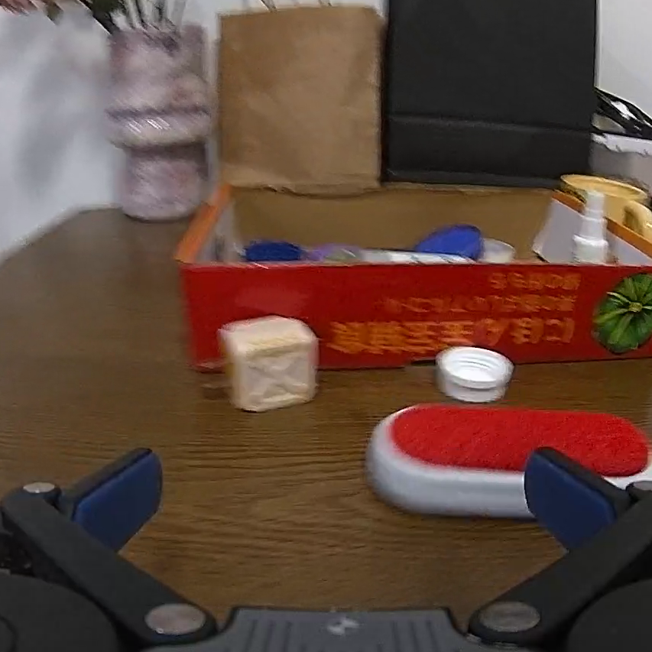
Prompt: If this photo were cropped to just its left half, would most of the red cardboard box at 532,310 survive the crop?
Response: no

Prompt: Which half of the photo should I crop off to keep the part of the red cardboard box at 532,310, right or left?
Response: left

